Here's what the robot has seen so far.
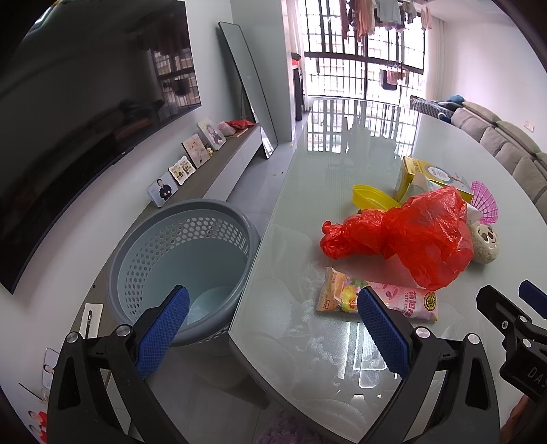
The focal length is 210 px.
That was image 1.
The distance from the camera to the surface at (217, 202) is 35.8 cm.
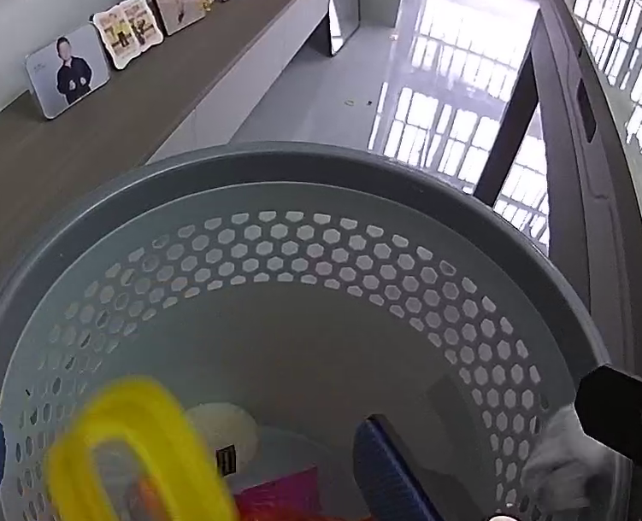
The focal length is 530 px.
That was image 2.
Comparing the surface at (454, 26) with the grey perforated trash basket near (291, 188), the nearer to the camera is the grey perforated trash basket near (291, 188).
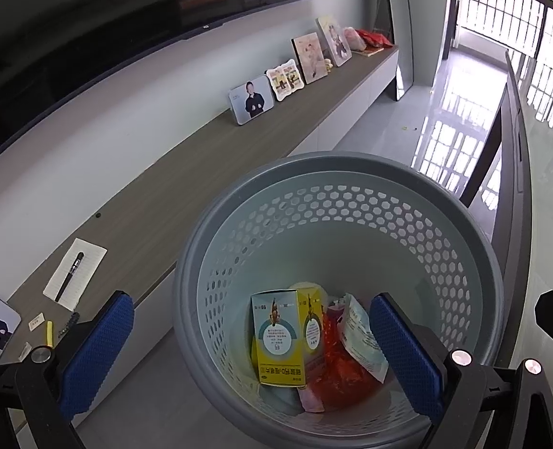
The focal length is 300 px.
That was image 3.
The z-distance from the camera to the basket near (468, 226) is 22.2 cm.
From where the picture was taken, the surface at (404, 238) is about 30.7 cm away.
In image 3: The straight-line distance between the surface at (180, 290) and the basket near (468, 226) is 24.4 cm.
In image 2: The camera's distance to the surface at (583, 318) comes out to 21.4 cm.
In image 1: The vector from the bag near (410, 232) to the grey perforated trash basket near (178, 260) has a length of 43.2 cm.
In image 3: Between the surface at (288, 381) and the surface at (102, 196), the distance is 67.1 cm.
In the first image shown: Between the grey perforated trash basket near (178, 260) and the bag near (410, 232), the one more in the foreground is the bag.
